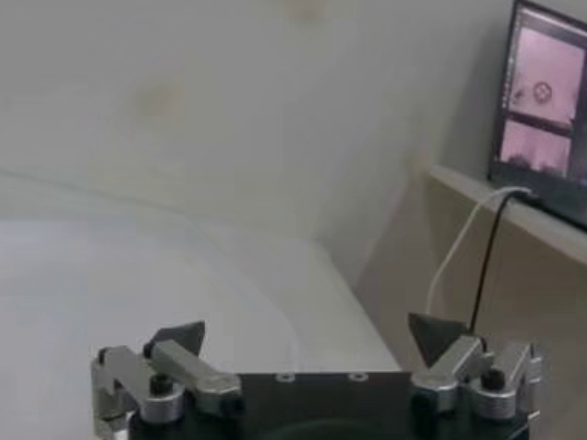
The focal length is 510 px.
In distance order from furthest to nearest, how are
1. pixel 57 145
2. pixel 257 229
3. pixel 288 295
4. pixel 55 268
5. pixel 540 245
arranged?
pixel 540 245, pixel 257 229, pixel 57 145, pixel 288 295, pixel 55 268

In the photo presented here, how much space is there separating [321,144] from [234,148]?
0.406ft

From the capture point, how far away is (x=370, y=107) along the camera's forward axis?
0.713 meters

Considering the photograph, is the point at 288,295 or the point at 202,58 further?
the point at 202,58

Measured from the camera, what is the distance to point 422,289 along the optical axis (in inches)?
32.72

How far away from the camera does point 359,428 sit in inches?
5.51

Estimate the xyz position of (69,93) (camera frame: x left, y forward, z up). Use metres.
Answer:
(0.281, 0.623, 0.158)

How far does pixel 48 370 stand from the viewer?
321 millimetres

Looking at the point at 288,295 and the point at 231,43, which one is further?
the point at 231,43

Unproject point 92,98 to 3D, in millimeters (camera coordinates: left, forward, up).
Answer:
(255, 630, 154)

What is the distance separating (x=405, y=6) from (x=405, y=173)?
0.234 metres

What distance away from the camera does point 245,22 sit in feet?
2.100

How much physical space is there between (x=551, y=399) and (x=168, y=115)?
2.707 feet

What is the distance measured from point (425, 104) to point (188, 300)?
46.3 cm

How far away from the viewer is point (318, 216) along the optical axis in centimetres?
75.0

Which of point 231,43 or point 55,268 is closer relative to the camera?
point 55,268

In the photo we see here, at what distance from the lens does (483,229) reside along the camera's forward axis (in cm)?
78.8

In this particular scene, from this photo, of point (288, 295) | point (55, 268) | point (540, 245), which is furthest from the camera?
point (540, 245)

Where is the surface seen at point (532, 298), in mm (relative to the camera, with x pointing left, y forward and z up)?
(-395, 836, -129)

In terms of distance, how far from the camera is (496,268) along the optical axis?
80.5cm

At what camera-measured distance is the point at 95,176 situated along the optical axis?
661mm

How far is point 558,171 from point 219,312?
1.689 feet

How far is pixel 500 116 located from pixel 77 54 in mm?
550
